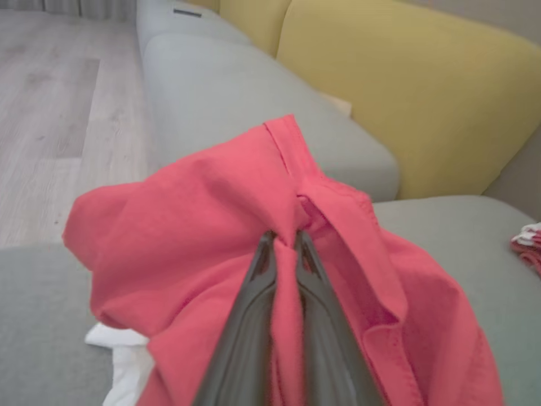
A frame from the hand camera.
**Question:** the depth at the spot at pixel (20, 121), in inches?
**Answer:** 43.7 inches

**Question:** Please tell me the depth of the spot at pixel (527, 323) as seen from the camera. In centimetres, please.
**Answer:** 30.7 centimetres

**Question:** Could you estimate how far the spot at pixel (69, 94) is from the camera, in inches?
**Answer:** 54.1 inches

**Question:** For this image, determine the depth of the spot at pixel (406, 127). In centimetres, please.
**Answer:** 76.4 centimetres

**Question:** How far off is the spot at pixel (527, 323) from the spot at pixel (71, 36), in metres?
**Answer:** 2.905 metres

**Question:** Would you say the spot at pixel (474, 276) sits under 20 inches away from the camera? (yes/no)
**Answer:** yes

